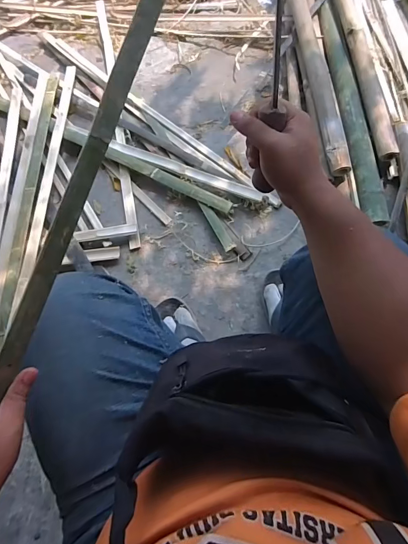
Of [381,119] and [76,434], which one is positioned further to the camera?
[381,119]

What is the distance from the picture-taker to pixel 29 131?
0.980 metres

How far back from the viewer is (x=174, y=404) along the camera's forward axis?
32.4cm

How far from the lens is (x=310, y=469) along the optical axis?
341 millimetres

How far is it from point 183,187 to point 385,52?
78.4 centimetres

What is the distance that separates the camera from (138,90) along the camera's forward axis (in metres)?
1.030

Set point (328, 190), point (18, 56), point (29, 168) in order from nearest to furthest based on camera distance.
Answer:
point (328, 190) → point (29, 168) → point (18, 56)

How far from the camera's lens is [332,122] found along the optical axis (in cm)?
82.1

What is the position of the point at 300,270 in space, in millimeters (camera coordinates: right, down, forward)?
(132, -7, 471)

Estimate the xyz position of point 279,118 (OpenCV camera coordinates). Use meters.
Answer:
(0.080, -0.162, 0.339)

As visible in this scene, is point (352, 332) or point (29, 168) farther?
point (29, 168)

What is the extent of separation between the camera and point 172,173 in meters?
0.915

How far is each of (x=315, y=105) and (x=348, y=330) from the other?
2.405 ft

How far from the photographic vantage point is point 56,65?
1.131 metres

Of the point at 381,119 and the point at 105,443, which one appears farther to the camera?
the point at 381,119

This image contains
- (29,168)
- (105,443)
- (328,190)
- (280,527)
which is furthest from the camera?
(29,168)

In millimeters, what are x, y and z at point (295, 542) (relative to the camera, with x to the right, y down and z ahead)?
(69, 191, 289)

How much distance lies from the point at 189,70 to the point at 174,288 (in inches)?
27.67

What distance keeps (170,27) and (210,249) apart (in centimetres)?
81.0

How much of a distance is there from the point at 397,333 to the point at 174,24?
3.970 feet

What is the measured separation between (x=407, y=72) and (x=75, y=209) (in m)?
1.085

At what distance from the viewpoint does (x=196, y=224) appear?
0.906 metres

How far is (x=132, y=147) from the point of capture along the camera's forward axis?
957 mm
